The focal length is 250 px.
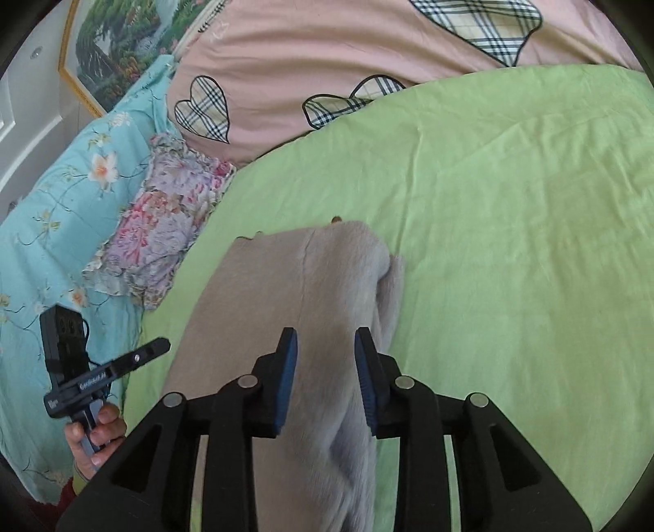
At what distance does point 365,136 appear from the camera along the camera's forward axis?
0.34 metres

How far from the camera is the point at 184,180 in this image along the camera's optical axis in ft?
1.79

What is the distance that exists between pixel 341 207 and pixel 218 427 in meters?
0.27

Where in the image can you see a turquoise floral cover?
(49, 246)

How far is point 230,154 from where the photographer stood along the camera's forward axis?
548 mm

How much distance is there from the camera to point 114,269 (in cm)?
45.2

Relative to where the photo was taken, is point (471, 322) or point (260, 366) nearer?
point (260, 366)

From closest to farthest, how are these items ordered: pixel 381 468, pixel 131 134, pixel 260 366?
pixel 260 366
pixel 381 468
pixel 131 134

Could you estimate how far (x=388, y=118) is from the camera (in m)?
0.32

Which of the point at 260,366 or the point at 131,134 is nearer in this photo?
the point at 260,366

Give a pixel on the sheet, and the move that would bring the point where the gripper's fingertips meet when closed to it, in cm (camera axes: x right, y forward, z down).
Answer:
(511,246), offset (15.3, 3.4, -5.5)

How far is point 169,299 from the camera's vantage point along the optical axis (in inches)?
18.64

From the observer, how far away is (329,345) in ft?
0.47

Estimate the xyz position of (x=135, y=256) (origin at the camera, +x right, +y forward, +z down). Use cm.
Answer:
(-44.0, 46.5, -2.8)

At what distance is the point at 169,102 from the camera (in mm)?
472

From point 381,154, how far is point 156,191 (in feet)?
1.74

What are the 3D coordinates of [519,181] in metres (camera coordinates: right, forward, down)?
(0.190, 0.177, -0.084)

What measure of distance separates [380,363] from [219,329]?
17.8cm

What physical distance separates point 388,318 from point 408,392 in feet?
0.34
